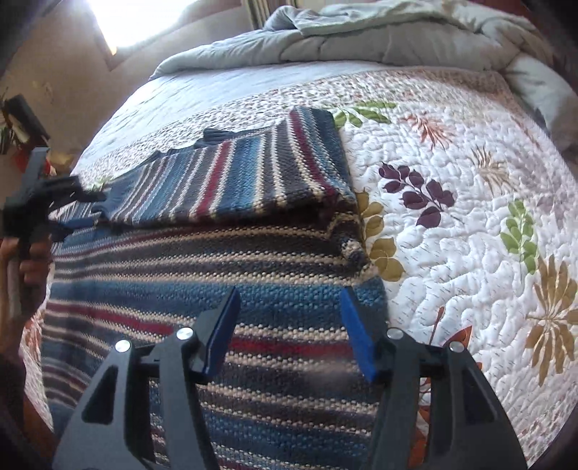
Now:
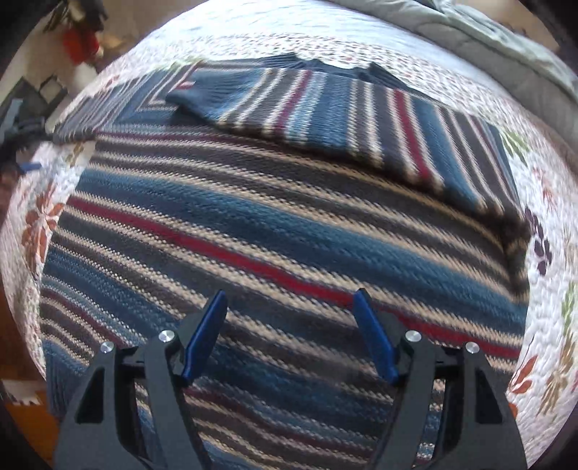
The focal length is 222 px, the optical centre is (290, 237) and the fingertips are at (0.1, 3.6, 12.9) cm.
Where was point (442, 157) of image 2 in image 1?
[238, 184]
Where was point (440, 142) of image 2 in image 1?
[245, 170]
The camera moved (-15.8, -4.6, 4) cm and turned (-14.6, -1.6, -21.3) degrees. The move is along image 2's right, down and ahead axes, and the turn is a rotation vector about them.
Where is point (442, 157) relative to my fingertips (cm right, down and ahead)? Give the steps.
In image 1: (238, 184)
Lens distortion: too large to triangulate
Depth ≈ 16.0 cm
Right of the camera ≈ 14.0 cm
Down from the camera ≈ -7.4 cm
From the fingertips = (right, down, depth) - fingertips = (14.0, -7.4, 16.0) - (0.1, 3.6, 12.9) = (13.9, -11.0, 3.1) cm
Is that point where the fingertips would close? no
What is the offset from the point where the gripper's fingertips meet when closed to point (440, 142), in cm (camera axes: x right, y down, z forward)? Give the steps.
In image 1: (245, 170)
Lens distortion: too large to triangulate
Depth ≈ 16.7 cm
Right of the camera ≈ 14.8 cm
Down from the camera ≈ -9.4 cm
From the fingertips = (right, down, depth) - fingertips = (14.8, -9.4, 16.7) - (0.1, 3.6, 12.9) = (14.7, -13.0, 3.8) cm
Is that point where the fingertips would close? no
